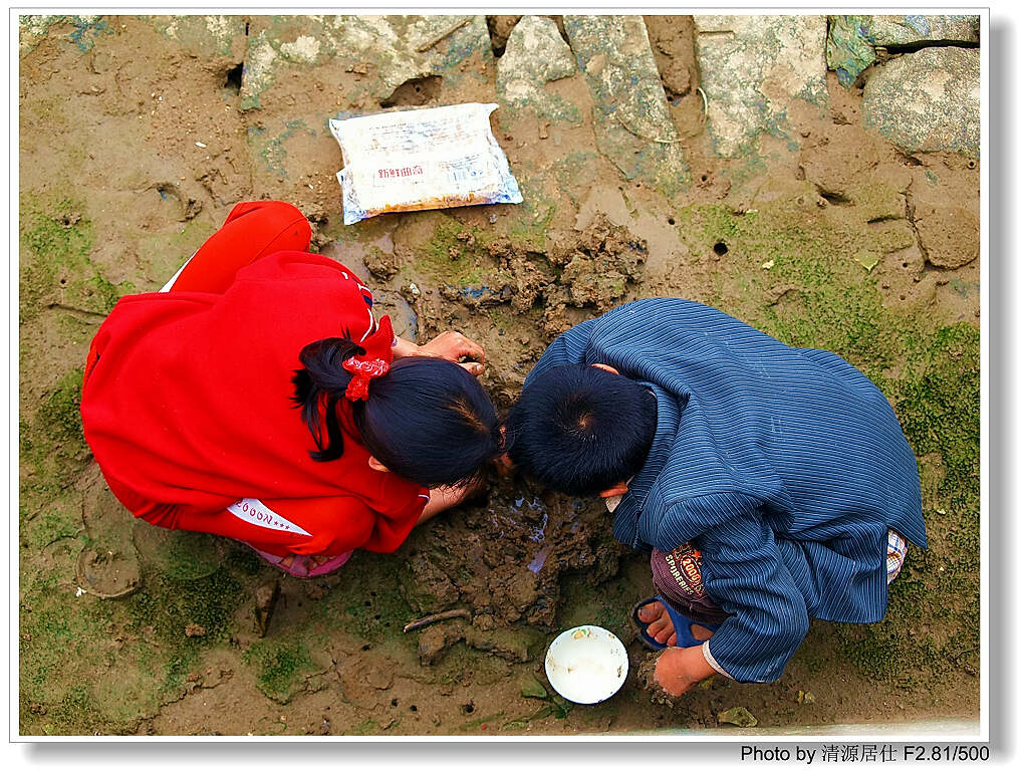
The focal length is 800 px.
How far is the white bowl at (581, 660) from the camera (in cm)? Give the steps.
Opposite edges: (543, 664), (628, 664)
Actual size ≈ 25.9 cm
Size in the image = 628 − 543 = 85 px
Distance = focal length × actual size ÷ size in the image = 800 × 25.9 ÷ 85 = 243.8 cm
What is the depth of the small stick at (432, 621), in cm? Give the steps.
Opposite edges: (403, 627), (471, 612)
Actual size ≈ 21.7 cm
Size in the image = √((471 − 403)² + (627 − 612)²) = 70 px
Distance = focal length × actual size ÷ size in the image = 800 × 21.7 ÷ 70 = 248.0 cm
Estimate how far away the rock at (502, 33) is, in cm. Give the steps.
Opposite edges: (499, 15), (499, 56)
Actual size ≈ 15.0 cm
Size in the image = 56 − 15 = 41 px
Distance = focal length × actual size ÷ size in the image = 800 × 15.0 ÷ 41 = 292.7 cm
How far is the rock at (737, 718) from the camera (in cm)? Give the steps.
Opposite edges: (717, 718), (757, 721)
Actual size ≈ 12.4 cm
Size in the image = √((757 − 717)² + (721 − 718)²) = 40 px
Distance = focal length × actual size ÷ size in the image = 800 × 12.4 ÷ 40 = 248.0 cm
